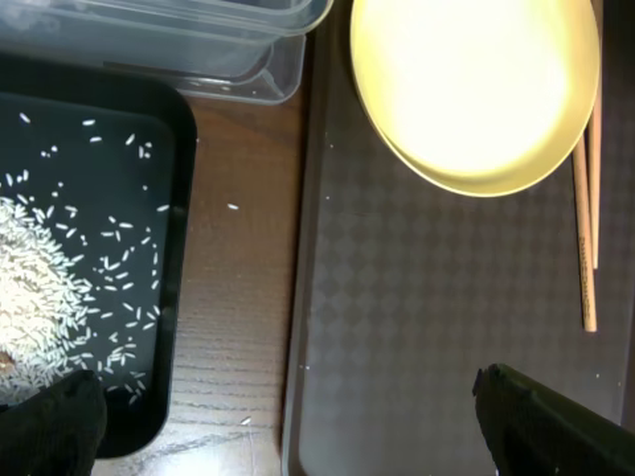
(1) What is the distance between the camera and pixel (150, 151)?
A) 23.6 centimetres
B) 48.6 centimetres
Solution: A)
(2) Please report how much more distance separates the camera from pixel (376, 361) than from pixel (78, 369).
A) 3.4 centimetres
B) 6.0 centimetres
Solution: B)
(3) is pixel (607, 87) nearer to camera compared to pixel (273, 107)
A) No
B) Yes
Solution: A)
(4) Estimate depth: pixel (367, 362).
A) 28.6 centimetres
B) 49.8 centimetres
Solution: A)
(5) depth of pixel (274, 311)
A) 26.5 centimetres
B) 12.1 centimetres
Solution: A)
